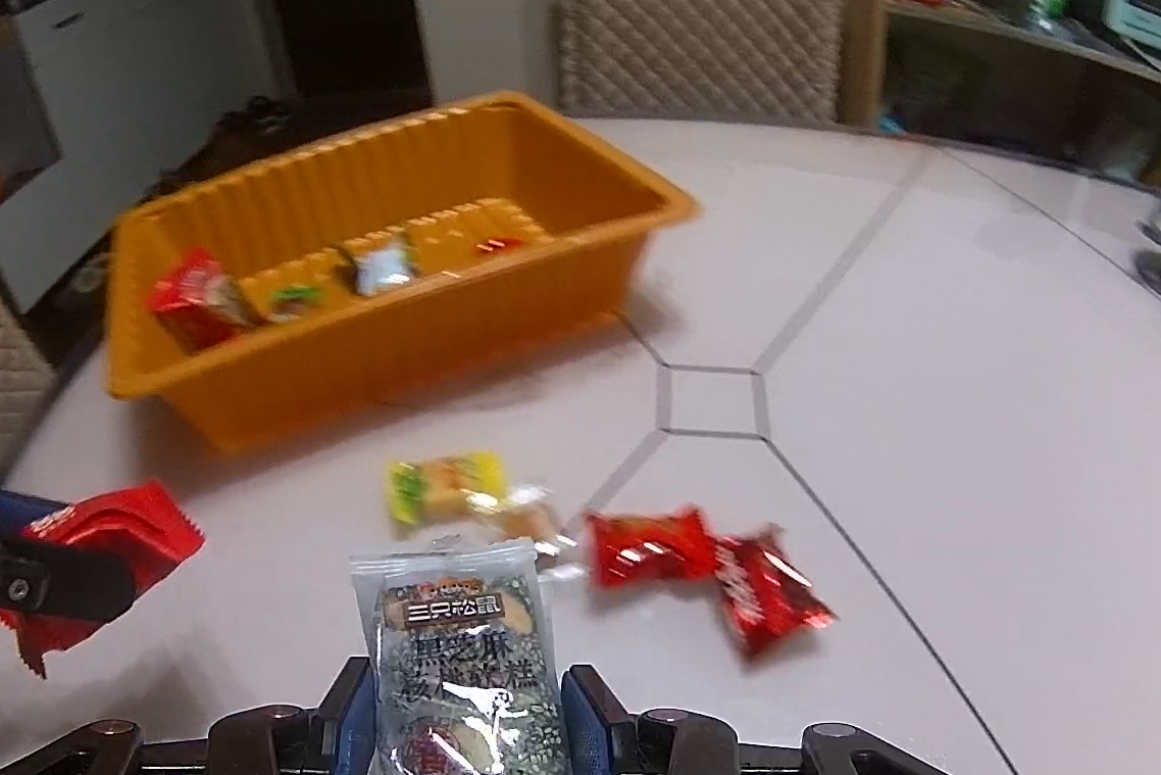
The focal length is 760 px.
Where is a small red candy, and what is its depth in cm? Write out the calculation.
Position in the image: (667, 544)
Endpoints: (648, 517), (654, 580)
Apparent size = sqrt((654 - 648)^2 + (580 - 517)^2) = 63 px
Physical size: about 2.3 cm
Distance = focal length * physical size / apparent size = 760 * 2.3 / 63 = 27.7 cm
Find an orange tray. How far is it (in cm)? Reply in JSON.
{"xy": [492, 165], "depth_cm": 47.1}
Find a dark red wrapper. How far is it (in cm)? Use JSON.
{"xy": [769, 599], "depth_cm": 24.4}
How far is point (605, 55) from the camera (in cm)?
103.2
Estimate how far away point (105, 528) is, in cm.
18.7
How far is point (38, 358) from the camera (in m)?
0.93
